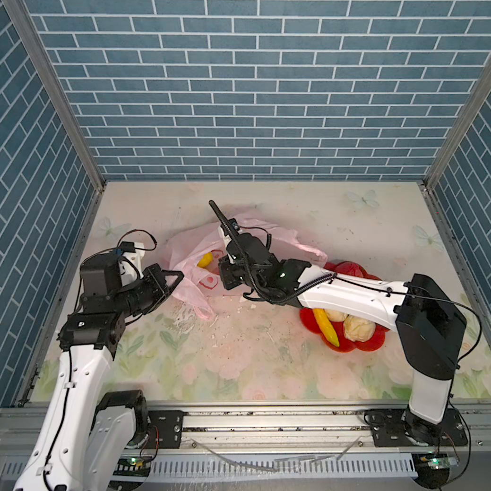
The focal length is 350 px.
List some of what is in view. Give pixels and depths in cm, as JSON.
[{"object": "aluminium base rail", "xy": [186, 447], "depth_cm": 73.7}]
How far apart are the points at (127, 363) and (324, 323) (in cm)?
49.2
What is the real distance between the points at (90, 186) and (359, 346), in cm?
100.9
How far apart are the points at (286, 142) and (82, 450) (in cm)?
94.0
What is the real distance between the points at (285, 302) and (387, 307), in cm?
18.2
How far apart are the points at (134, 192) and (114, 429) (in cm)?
79.0
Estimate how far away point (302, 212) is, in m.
1.157
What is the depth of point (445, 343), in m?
0.491
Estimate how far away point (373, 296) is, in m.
0.522
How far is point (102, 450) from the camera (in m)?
0.535
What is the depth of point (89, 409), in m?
0.474
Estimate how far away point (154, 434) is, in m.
0.739
